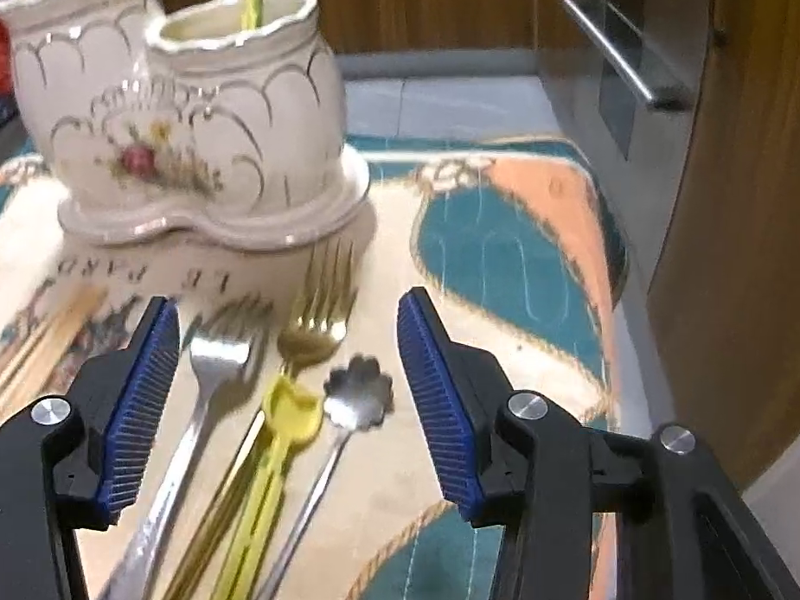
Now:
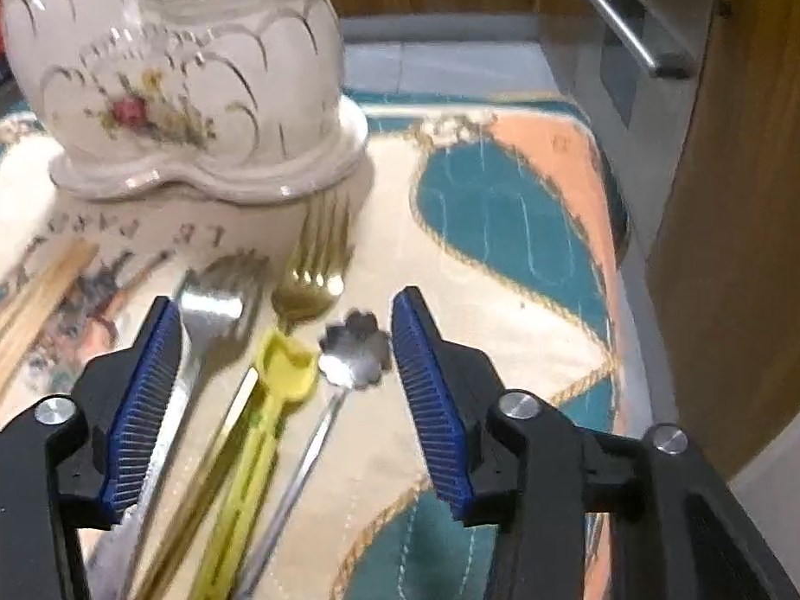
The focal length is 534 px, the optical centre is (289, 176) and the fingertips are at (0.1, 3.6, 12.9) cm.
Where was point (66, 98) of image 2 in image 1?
[75, 146]
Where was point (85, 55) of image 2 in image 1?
[94, 106]
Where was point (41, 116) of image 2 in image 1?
[49, 160]
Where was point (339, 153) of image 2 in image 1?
[342, 201]
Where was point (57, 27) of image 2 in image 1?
[66, 77]
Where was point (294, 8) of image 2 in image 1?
[297, 62]
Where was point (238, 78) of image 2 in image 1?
[244, 131]
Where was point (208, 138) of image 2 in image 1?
[215, 188]
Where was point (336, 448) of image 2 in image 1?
[341, 487]
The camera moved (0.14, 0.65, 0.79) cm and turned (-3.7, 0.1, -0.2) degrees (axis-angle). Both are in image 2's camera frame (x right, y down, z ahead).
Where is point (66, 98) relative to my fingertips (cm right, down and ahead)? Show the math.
Same point in image 1: (75, 146)
Lens distortion: too large to triangulate
Depth by eye ≈ 23.3 cm
Right of the camera ≈ -10.5 cm
Down from the camera ≈ -3.7 cm
Offset = (right, down, depth) - fingertips = (-10.5, -3.7, 23.3) - (0.1, 3.6, 12.9) = (-10.6, -7.3, 10.4) cm
Between the fingers? no
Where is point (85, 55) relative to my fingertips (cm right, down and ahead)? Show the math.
Same point in image 1: (94, 106)
Lens distortion: too large to triangulate
Depth by eye ≈ 22.3 cm
Right of the camera ≈ -9.2 cm
Down from the camera ≈ -5.4 cm
Offset = (right, down, depth) - fingertips = (-9.2, -5.4, 22.3) - (0.1, 3.6, 12.9) = (-9.3, -9.0, 9.4) cm
Between the fingers? no
